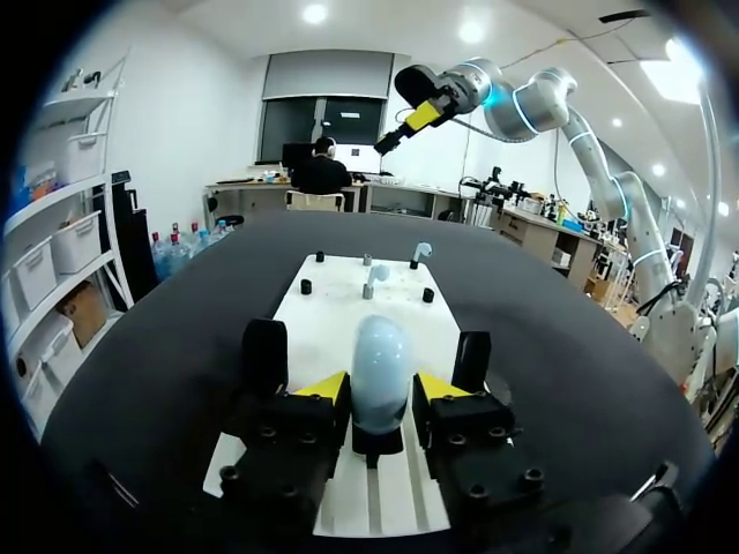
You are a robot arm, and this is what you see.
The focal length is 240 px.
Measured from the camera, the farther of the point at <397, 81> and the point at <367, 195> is the point at <367, 195>.
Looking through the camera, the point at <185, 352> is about 0.4 feet away.
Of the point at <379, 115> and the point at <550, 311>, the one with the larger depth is the point at <379, 115>.
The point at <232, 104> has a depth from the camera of 6.0 feet.
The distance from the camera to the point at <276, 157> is 8.2 feet.
